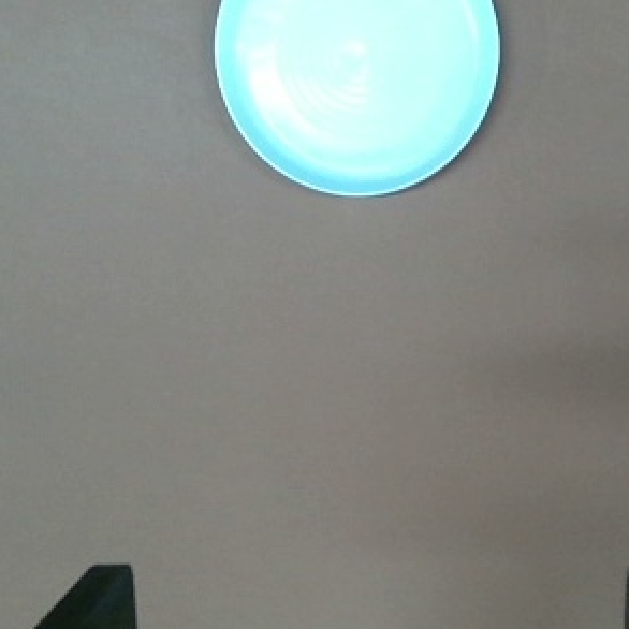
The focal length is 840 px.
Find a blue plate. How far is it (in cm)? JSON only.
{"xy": [355, 48], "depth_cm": 55.2}
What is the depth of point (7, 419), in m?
0.612
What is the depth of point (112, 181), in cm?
57.6
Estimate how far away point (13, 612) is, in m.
0.643
